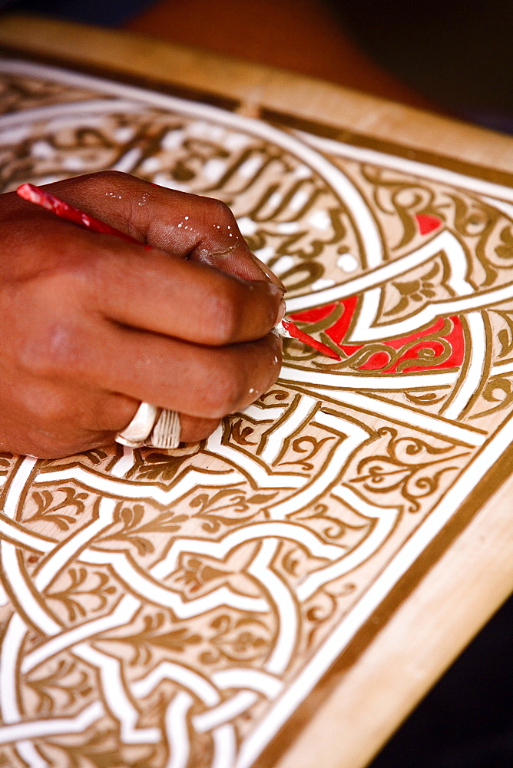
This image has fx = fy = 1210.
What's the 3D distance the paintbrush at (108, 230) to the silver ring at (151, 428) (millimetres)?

68

